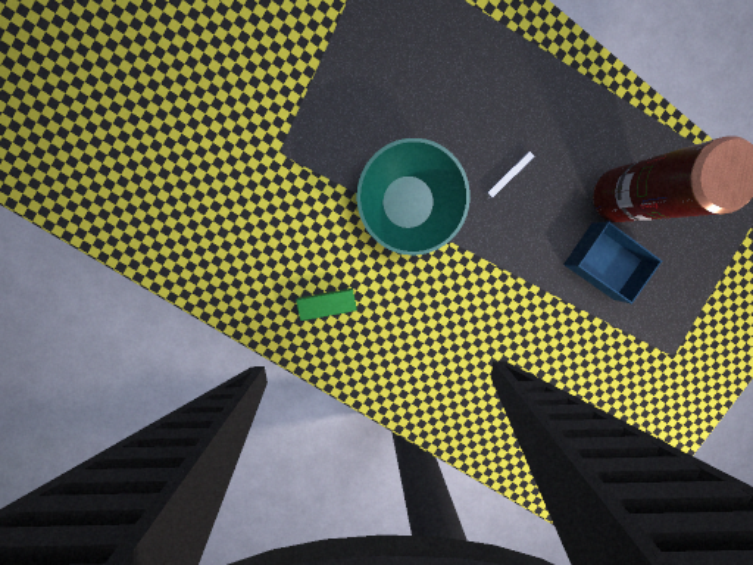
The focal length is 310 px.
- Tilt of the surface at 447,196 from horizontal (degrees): 52
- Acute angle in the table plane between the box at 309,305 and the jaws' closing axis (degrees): 9
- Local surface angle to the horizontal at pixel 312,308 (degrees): 0
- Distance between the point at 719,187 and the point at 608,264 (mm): 141
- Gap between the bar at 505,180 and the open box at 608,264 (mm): 114
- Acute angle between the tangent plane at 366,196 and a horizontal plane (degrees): 53
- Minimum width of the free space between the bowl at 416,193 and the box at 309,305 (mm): 66
